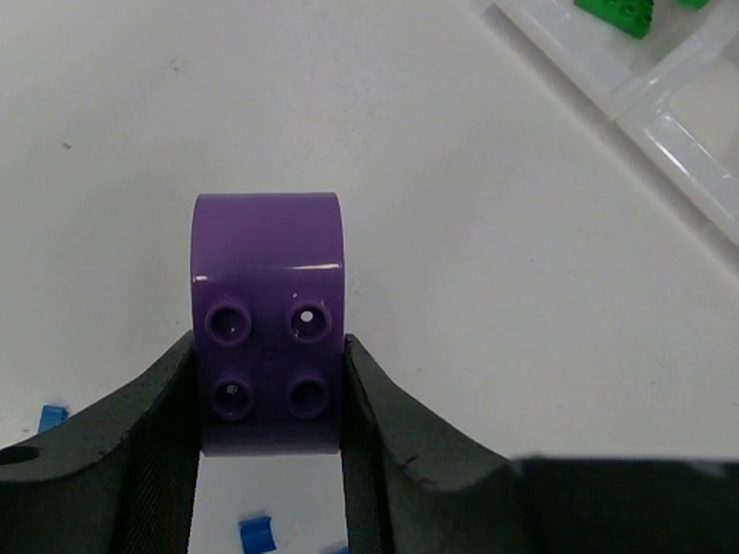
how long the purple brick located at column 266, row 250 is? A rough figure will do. About 56 millimetres.
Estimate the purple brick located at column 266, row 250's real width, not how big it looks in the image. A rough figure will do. About 30 millimetres.
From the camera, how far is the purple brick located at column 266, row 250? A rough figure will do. About 123 millimetres.
